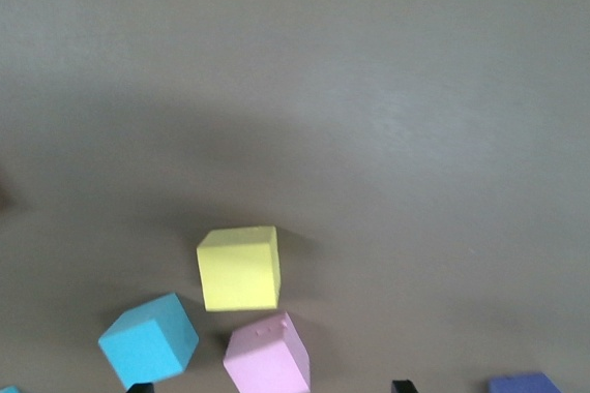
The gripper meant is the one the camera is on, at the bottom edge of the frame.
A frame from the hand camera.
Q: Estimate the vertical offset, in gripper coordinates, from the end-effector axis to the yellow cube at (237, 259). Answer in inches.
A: up by 1.0 in
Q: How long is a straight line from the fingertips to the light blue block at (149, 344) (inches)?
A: 9.2 in
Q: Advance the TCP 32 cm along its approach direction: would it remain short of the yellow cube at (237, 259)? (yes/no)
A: no
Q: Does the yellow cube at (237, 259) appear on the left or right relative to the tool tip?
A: left
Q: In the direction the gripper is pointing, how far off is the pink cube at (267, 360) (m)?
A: 0.189 m
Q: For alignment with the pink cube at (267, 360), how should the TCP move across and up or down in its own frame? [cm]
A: left by 1.7 cm, down by 7.0 cm
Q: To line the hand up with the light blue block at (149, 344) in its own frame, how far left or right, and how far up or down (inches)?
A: left by 4.9 in, down by 2.2 in
